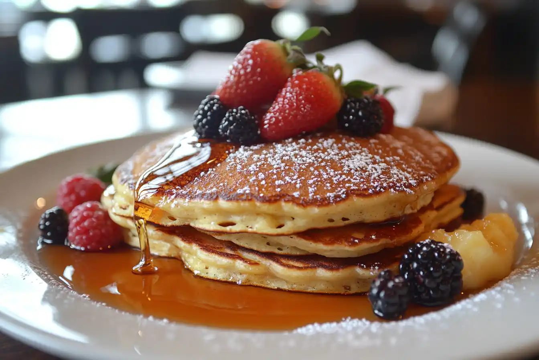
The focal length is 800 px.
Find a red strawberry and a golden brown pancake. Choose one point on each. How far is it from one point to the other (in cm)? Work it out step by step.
Red strawberry: at (262, 72), depth: about 30.1 cm
Golden brown pancake: at (287, 181), depth: about 27.3 cm
Difference across the image: about 4.2 cm
Depth difference = 30.1 - 27.3 = 2.8 cm
Distance = sqrt(difference across the image^2 + depth difference^2) = sqrt(4.2^2 + 2.8^2) = 5.0 cm
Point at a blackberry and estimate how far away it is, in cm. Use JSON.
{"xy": [432, 273], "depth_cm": 25.3}
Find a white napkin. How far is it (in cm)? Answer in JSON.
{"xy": [357, 66], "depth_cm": 58.3}
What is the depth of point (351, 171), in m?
0.278
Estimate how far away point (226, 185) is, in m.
0.276
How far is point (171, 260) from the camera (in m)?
0.295
